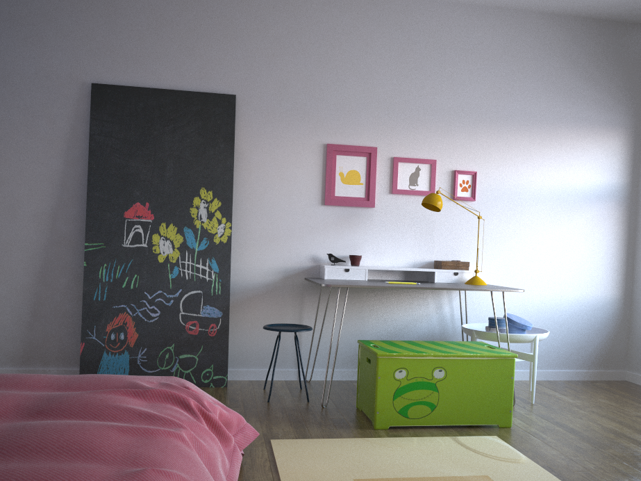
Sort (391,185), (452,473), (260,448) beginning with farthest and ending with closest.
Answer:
(391,185) → (260,448) → (452,473)

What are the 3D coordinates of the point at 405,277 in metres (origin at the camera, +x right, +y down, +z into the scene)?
(0.64, 0.28, 4.57)

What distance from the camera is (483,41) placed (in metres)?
4.70

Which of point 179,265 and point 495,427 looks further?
point 179,265

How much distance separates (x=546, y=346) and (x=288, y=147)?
2523 millimetres

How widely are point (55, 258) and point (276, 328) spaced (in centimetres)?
160

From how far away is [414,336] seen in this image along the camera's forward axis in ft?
15.1

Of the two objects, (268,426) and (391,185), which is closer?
(268,426)

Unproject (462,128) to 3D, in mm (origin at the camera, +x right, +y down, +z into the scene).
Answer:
(1071, -840, 4664)

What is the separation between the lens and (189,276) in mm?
4180

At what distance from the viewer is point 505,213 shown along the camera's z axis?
4.72 m

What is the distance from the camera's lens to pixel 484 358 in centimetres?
335

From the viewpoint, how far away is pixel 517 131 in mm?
4734

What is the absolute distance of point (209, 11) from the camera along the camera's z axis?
4376 mm

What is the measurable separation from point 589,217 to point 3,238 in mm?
4288

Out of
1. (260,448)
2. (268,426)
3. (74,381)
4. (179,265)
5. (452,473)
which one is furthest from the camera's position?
(179,265)

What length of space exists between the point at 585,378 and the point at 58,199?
415cm

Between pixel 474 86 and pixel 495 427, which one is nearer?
pixel 495 427

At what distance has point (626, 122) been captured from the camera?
4.88 meters

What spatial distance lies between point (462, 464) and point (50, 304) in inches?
115

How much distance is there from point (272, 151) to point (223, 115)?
0.42 metres

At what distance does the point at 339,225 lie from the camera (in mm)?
4509

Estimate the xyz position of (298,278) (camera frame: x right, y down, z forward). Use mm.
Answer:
(-161, 276, 4458)
